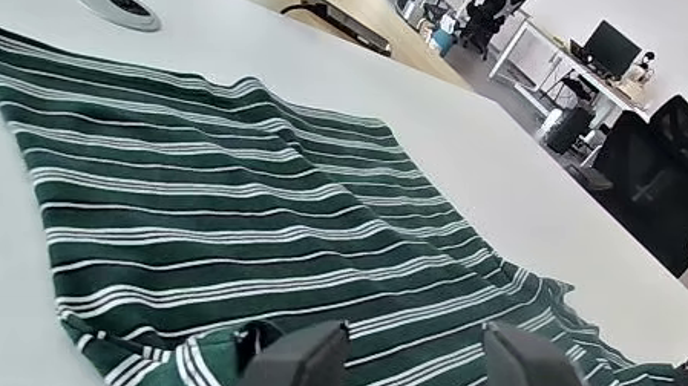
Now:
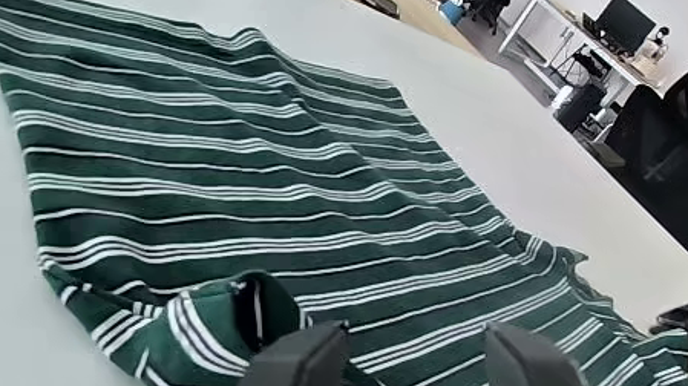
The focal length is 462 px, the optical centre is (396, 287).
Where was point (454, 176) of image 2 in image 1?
[443, 211]
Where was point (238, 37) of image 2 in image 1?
[238, 86]
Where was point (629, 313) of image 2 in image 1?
[613, 340]
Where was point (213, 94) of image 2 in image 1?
[215, 142]
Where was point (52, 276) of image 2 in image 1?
[69, 325]
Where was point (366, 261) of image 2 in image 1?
[359, 297]
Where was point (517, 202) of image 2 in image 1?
[505, 233]
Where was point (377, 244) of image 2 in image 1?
[369, 280]
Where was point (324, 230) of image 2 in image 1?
[319, 269]
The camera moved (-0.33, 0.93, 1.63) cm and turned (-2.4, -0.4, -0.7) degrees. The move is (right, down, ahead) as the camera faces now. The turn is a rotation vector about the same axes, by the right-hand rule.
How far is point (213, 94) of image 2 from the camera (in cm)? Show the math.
Match in image 1: (215, 142)
Lens distortion: small
Without the rotation = (215, 142) rotated by (2.4, 0.4, 0.7) degrees = (218, 119)
Parallax in y = 119 - 94 = 25 px
Pixels from centre = 119 - 287 = -168 px
Depth = (focal length × move down - pixels from centre × move ahead) / parallax = (462 × 0.93 - (-168) × 1.63) / 25 = (429.66 - (-273.84)) / 25 = 703.5 / 25 = 28.1 cm
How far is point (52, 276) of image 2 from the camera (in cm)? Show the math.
Match in image 1: (69, 325)
Lens distortion: small
Without the rotation = (69, 325) rotated by (2.4, 0.4, 0.7) degrees = (74, 301)
Parallax in y = 301 - 276 = 25 px
Pixels from centre = 301 - 287 = 14 px
Depth = (focal length × move down - pixels from centre × move ahead) / parallax = (462 × 0.93 - 14 × 1.63) / 25 = (429.66 - 22.82) / 25 = 406.84 / 25 = 16.3 cm
